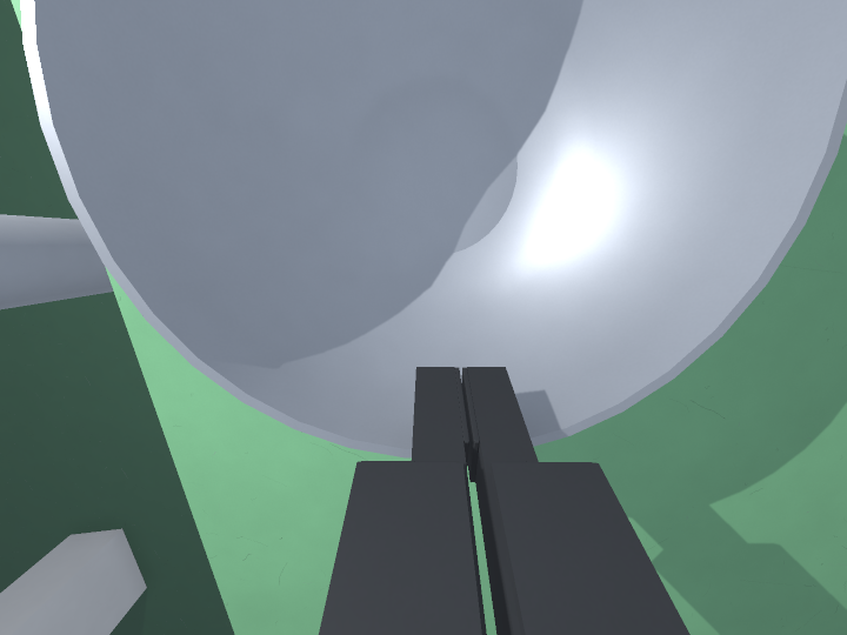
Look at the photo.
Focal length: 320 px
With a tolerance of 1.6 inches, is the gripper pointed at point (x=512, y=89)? no
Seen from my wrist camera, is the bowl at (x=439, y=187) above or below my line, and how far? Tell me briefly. Shift 1.9 inches up to line up.
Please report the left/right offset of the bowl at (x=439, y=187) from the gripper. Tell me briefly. Around 0.2 inches to the left.
